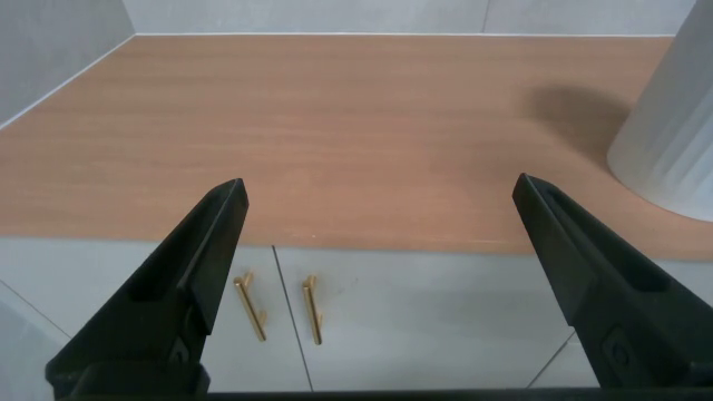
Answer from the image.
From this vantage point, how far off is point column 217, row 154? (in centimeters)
48.0 centimeters from the camera.
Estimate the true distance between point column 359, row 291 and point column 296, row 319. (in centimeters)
Approximately 12.7 centimeters.
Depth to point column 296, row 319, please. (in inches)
The depth is 21.1 inches.
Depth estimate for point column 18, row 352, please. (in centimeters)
It's roughly 57.7 centimeters from the lens.
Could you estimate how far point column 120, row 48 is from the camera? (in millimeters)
I'd estimate 771 millimeters.
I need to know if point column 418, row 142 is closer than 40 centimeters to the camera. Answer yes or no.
no
